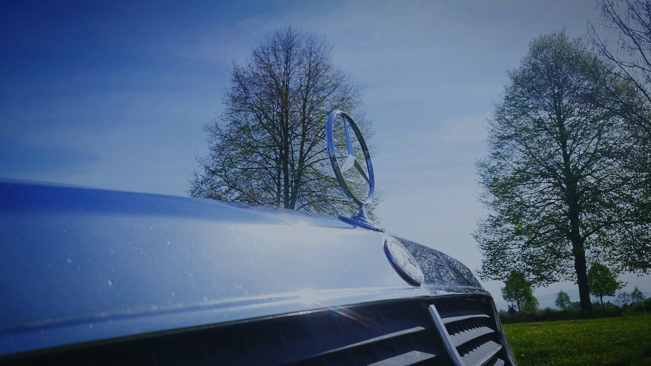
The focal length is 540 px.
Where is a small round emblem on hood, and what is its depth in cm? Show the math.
Location: (403, 261)
Opposite edges: (385, 237), (420, 284)
Size in the image = sqrt((420 - 385)^2 + (284 - 237)^2) = 59 px
Actual size ≈ 5.3 cm
Distance = focal length * actual size / size in the image = 540 * 5.3 / 59 = 48.5 cm
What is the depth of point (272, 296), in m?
0.37
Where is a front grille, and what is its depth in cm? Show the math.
Location: (315, 340)
Opposite edges: (14, 360), (495, 329)
Size in the image = sqrt((495 - 14)^2 + (360 - 329)^2) = 482 px
Actual size ≈ 34.8 cm
Distance = focal length * actual size / size in the image = 540 * 34.8 / 482 = 39.0 cm
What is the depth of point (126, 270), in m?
0.33
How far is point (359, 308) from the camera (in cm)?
41.7
